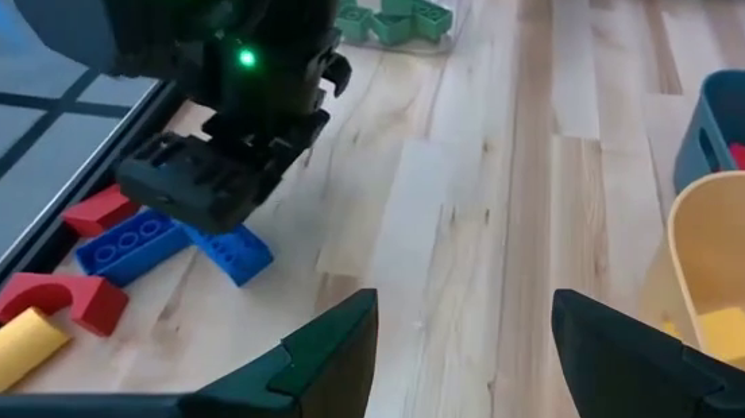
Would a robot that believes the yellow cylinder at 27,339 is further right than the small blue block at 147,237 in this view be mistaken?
yes
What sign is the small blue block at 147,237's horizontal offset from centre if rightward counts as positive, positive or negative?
negative
